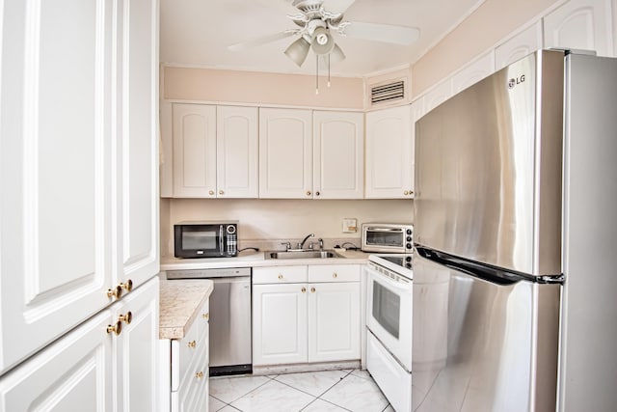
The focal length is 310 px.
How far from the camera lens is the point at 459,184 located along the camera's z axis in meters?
1.06

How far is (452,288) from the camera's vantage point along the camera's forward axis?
43.1 inches

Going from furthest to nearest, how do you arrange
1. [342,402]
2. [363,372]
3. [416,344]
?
[363,372]
[342,402]
[416,344]

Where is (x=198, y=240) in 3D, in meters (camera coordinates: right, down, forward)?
(-0.89, 0.28, 2.47)

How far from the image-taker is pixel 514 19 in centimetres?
158

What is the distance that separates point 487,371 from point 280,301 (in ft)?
5.64

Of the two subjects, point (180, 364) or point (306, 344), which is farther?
point (306, 344)

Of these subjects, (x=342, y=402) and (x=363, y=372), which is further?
(x=363, y=372)

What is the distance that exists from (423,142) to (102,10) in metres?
1.19

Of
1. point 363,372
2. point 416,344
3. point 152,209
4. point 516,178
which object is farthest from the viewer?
point 363,372

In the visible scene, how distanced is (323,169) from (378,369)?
1.64m

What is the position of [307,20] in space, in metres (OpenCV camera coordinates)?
(-0.01, -0.94, 1.57)

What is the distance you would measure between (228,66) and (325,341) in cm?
246

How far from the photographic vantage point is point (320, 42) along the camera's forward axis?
5.22 feet

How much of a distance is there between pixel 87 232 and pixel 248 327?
2.00 metres

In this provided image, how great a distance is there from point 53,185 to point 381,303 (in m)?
2.00

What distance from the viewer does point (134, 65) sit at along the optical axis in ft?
2.70

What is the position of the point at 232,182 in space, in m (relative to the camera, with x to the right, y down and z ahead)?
(-0.65, -0.20, 2.66)

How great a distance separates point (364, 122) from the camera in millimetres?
2840

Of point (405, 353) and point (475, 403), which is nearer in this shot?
point (475, 403)

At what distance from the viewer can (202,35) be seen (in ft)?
7.25

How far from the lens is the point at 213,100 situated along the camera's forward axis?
105 inches

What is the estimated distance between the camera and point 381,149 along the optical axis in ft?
9.02
